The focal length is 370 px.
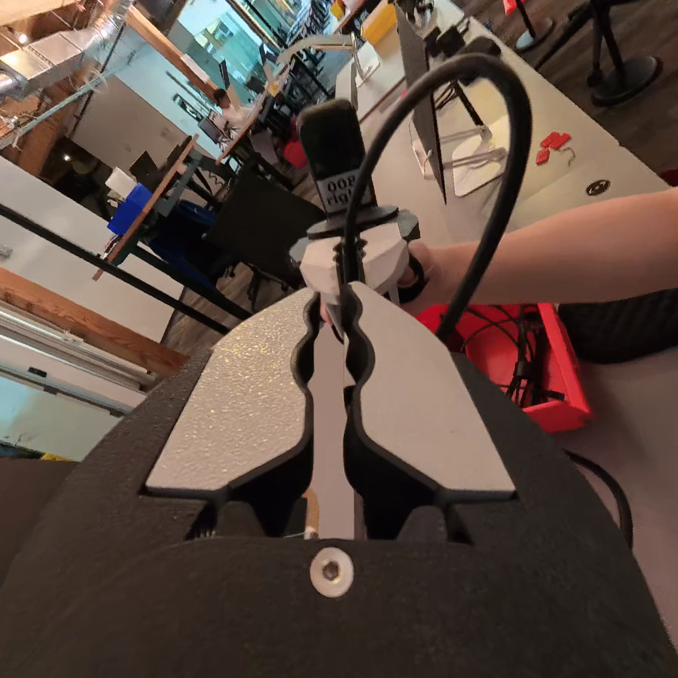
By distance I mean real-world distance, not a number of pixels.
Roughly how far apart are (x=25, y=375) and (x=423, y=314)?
419.2cm

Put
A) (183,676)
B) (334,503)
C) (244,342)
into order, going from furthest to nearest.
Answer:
(334,503), (244,342), (183,676)

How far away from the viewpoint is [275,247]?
60.64 inches

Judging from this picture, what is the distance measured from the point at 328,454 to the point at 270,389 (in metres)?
0.697

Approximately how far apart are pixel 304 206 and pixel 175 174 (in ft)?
5.174

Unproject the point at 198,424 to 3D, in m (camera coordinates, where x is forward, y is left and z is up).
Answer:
(0.075, 0.028, -0.017)

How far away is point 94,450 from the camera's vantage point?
0.070 meters

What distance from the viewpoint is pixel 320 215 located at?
170.3 centimetres

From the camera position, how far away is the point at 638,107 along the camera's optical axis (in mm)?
1473

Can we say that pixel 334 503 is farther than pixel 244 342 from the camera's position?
Yes

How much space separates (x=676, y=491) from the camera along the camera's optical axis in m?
0.373

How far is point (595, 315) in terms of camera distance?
1.594ft

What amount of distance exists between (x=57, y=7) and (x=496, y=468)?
629.4 centimetres

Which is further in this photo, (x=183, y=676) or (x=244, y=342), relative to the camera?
(x=244, y=342)

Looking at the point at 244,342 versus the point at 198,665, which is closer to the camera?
the point at 198,665

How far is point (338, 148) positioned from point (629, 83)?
6.559 ft

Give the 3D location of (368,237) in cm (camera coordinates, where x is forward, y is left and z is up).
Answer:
(23.5, -1.9, 6.7)

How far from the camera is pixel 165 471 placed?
67mm

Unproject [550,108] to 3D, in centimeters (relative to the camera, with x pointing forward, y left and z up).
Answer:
(81.5, -48.7, 53.2)

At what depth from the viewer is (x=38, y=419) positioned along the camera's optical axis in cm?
379.7

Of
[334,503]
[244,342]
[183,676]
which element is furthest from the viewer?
[334,503]

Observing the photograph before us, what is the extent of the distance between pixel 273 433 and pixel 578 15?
8.418ft

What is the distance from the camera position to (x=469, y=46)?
1.181 meters
